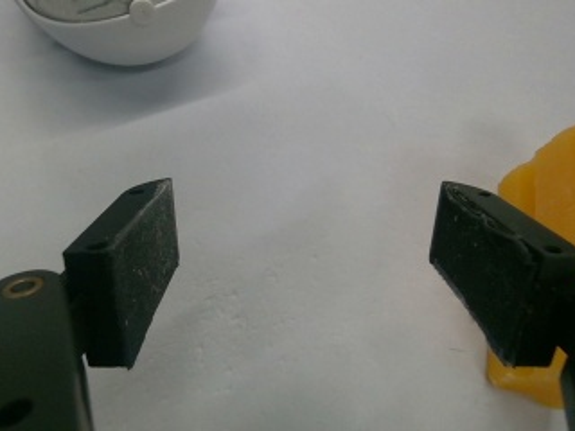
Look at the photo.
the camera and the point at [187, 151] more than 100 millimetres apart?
Yep.

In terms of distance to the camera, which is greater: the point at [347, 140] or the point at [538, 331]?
point at [347, 140]

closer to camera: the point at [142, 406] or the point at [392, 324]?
point at [142, 406]

